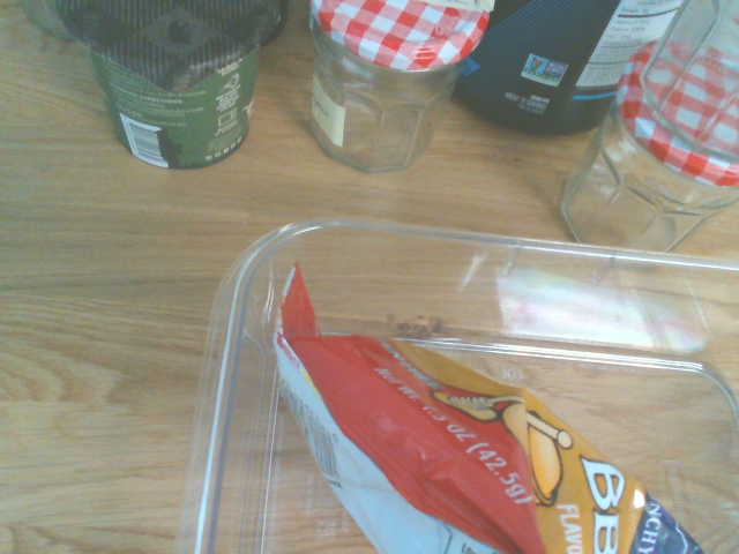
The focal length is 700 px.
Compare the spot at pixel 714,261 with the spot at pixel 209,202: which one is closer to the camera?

the spot at pixel 714,261

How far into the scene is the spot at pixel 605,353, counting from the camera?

0.352 meters

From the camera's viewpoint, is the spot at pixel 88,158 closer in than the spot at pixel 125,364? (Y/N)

N

